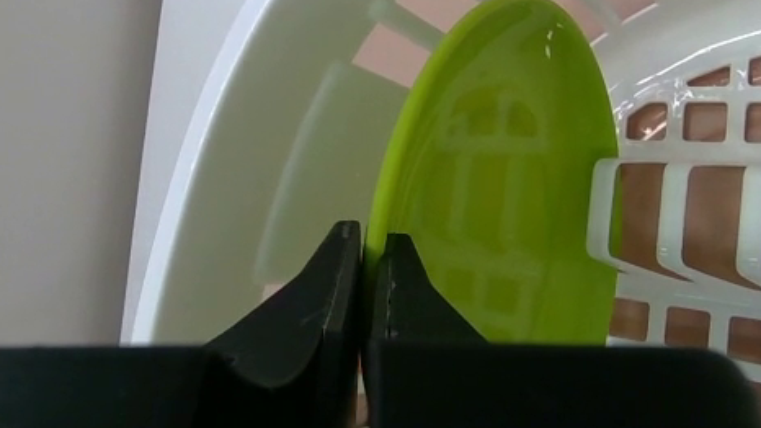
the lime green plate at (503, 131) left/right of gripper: right
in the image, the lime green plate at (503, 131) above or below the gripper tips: above
